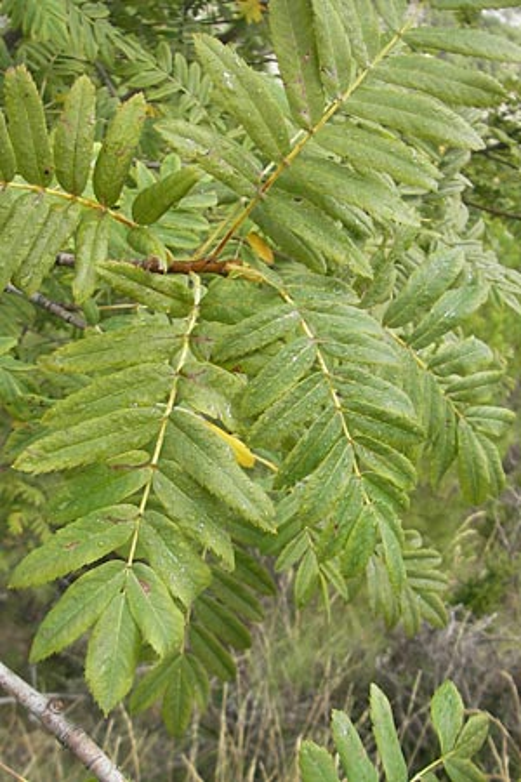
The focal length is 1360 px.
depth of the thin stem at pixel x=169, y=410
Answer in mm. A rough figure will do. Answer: 436
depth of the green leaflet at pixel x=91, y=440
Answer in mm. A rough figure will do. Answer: 423
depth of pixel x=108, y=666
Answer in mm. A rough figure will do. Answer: 397
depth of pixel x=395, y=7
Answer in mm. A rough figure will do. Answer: 471
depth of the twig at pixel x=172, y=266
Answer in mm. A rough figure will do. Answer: 488
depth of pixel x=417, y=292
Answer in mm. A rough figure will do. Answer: 537
